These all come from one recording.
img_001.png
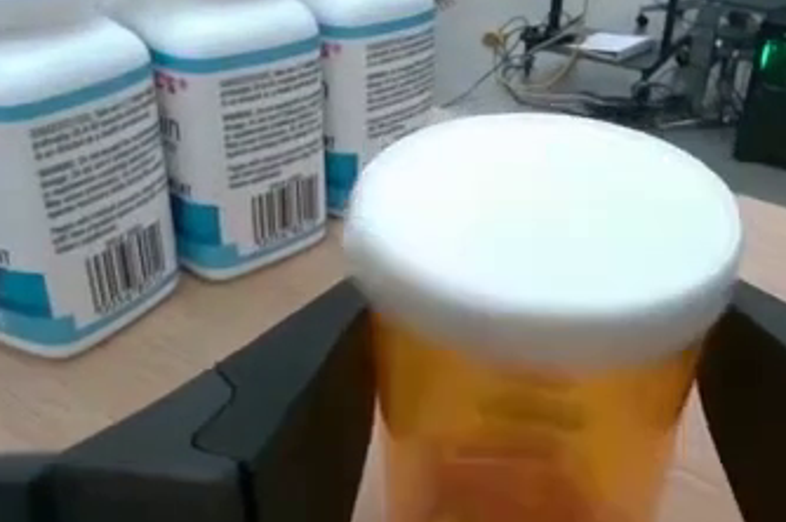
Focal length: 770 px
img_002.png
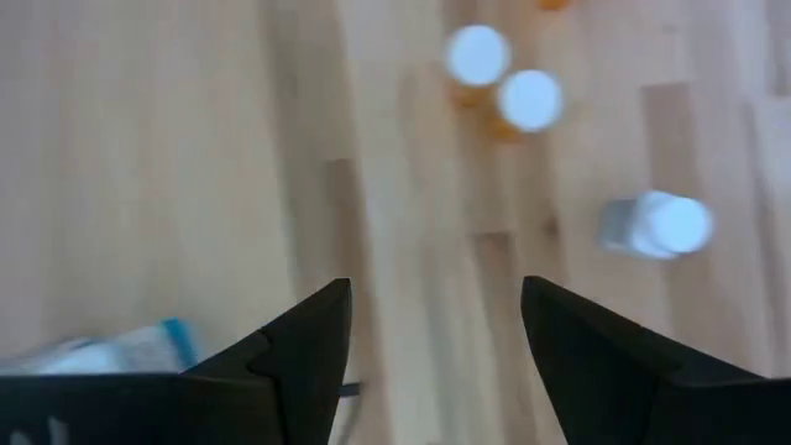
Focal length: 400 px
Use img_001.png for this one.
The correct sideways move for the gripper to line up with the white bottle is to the left.
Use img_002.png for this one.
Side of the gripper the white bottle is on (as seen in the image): right
